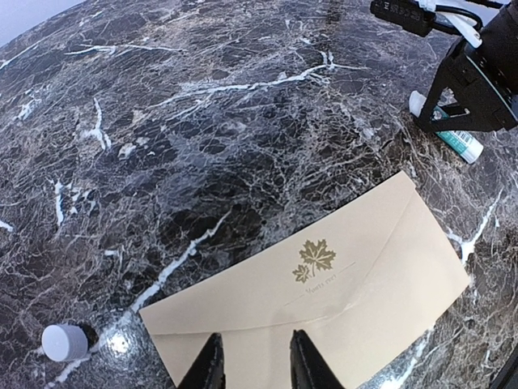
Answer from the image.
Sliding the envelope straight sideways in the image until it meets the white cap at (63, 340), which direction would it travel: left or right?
left
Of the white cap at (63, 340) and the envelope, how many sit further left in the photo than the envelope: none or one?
one
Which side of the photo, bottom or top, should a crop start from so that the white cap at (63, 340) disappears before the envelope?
bottom
